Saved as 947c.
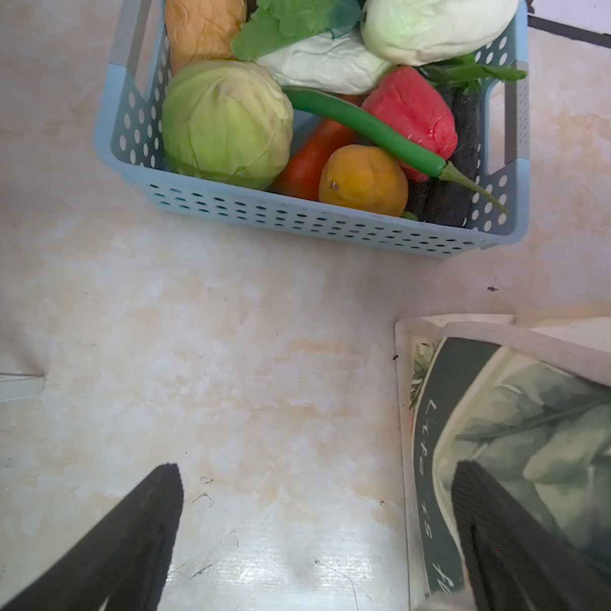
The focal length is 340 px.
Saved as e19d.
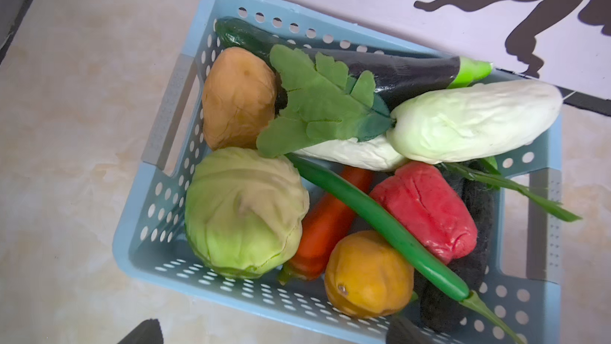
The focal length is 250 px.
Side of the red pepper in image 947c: right.
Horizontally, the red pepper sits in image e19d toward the right.
